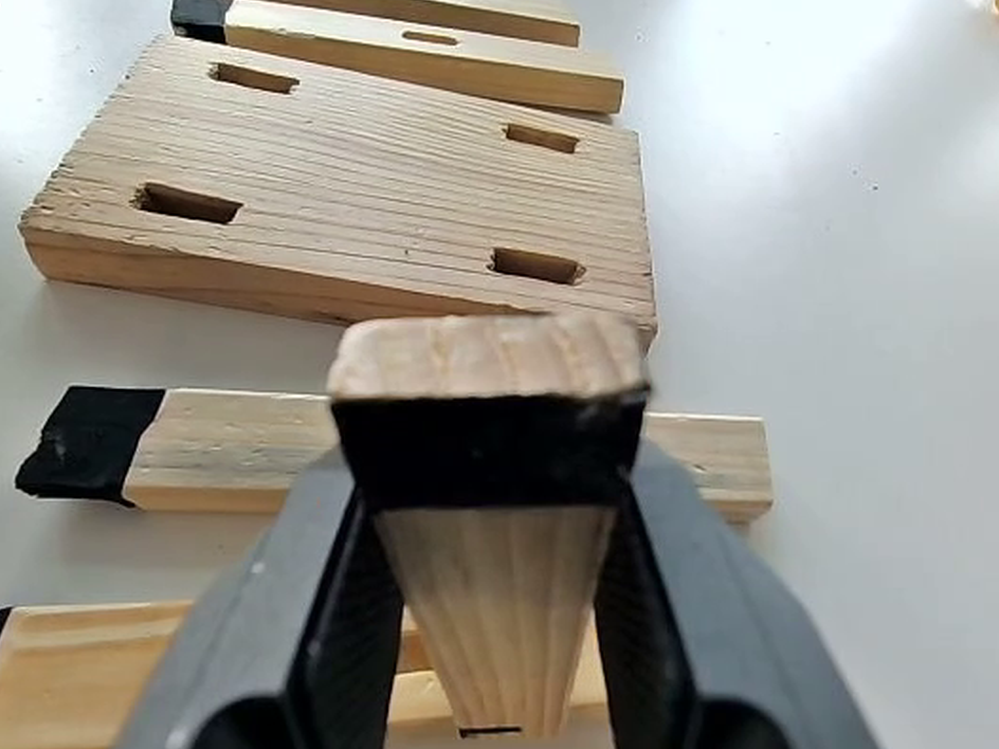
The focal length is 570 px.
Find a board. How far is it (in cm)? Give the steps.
Location: (245, 181)
Opposite edges: (71, 151), (648, 242)
Size in the image = sqrt((648 - 71)^2 + (242 - 151)^2) = 584 px
True size: about 23.1 cm
Distance = focal length * true size / size in the image = 570 * 23.1 / 584 = 22.5 cm
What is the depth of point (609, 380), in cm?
6.6
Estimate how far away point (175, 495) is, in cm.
16.9
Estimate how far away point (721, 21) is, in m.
0.433
